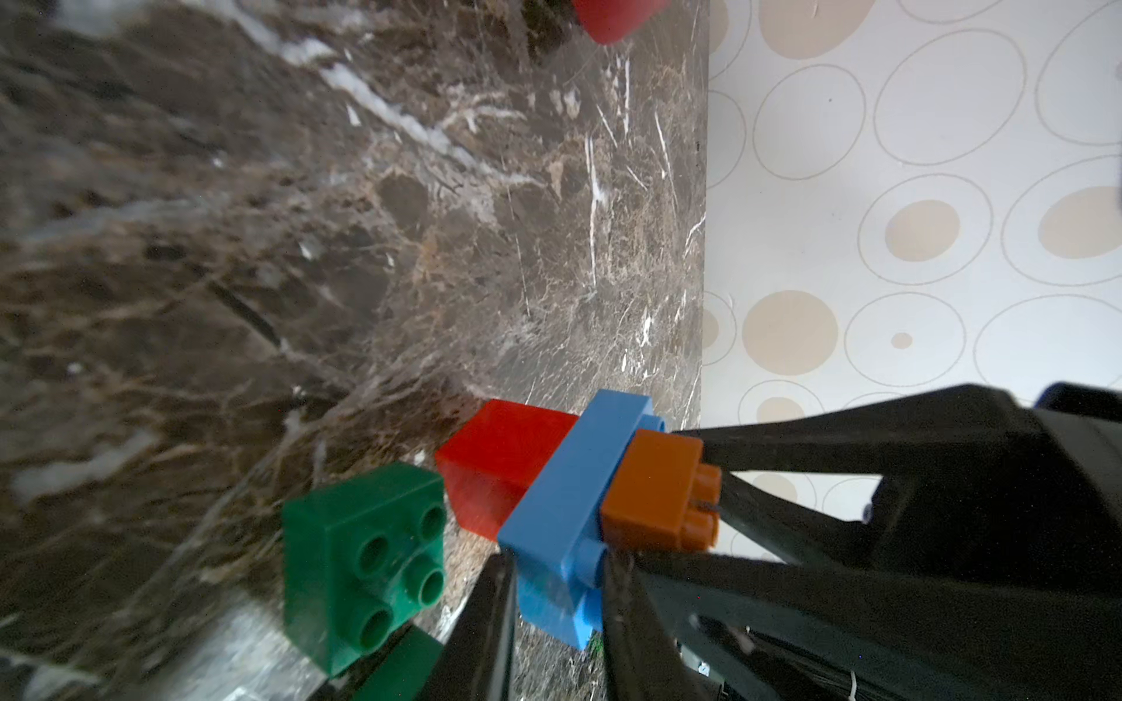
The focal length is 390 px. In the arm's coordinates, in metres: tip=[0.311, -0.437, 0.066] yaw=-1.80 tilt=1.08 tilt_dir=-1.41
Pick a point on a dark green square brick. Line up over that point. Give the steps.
Dark green square brick: at (358, 546)
Going straight down, the gripper lands at: (555, 572)
Error right in the picture: about -0.030 m
Error up in the picture: about 0.014 m
Picture right, in the arm's axes = (cos(yaw), sin(yaw)) = (cos(-1.80), sin(-1.80)) = (-0.227, -0.974)
Picture up, in the arm's axes = (-sin(yaw), cos(yaw)) = (0.974, -0.227)
Move = error right * picture right + error up * picture up = -0.030 * (-0.227, -0.974) + 0.014 * (0.974, -0.227) = (0.020, 0.026) m
New position = tip + move = (0.311, -0.437) + (0.020, 0.026) = (0.331, -0.411) m
Distance to move = sqrt(0.020^2 + 0.026^2) = 0.033 m
Lined up already (within 0.02 m)? 0.033 >= 0.02, so no
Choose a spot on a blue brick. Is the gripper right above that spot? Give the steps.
Blue brick: at (570, 486)
Going straight down, the gripper lands at: (555, 572)
Error right in the picture: about 0.012 m
Error up in the picture: about 0.016 m
Picture right, in the arm's axes = (cos(yaw), sin(yaw)) = (cos(-1.80), sin(-1.80)) = (-0.227, -0.974)
Picture up, in the arm's axes = (-sin(yaw), cos(yaw)) = (0.974, -0.227)
Move = error right * picture right + error up * picture up = 0.012 * (-0.227, -0.974) + 0.016 * (0.974, -0.227) = (0.013, -0.015) m
New position = tip + move = (0.311, -0.437) + (0.013, -0.015) = (0.324, -0.452) m
Distance to move = sqrt(0.013^2 + (-0.015)^2) = 0.01985 m
Lined up (within 0.02 m)? 0.01985 < 0.02, so yes
